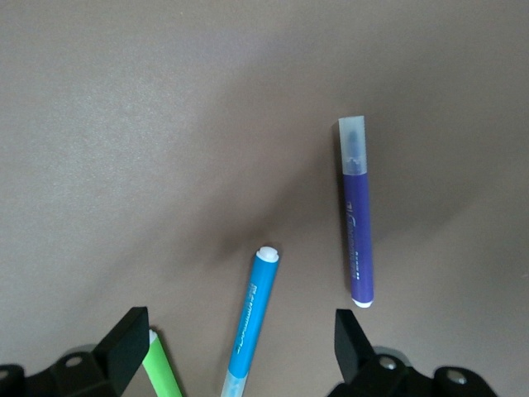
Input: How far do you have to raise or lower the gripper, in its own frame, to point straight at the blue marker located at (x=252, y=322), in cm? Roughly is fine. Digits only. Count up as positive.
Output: -3
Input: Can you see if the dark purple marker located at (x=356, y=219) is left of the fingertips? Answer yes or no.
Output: No.
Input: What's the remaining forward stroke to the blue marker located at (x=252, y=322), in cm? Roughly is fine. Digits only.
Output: 5
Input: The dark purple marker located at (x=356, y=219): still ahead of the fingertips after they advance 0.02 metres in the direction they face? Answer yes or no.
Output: Yes.
